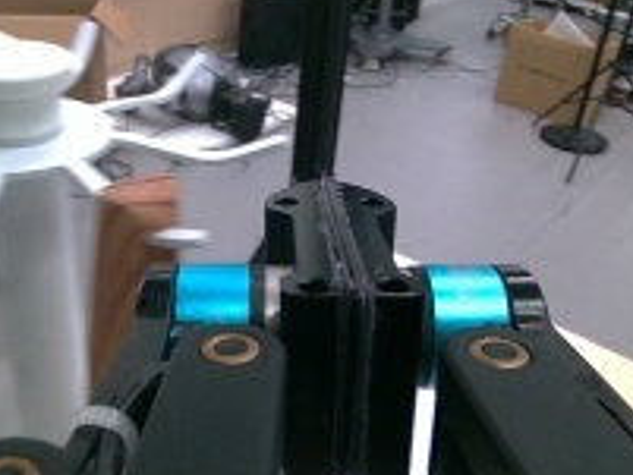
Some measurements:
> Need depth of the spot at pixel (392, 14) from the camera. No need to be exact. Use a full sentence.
The distance from the camera to the spot at pixel (392, 14) comes out to 3.8m.
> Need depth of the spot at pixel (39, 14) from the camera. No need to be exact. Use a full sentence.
The distance from the camera to the spot at pixel (39, 14) comes out to 2.2m.
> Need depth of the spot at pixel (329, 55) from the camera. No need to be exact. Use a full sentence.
The distance from the camera to the spot at pixel (329, 55) comes out to 1.5m.
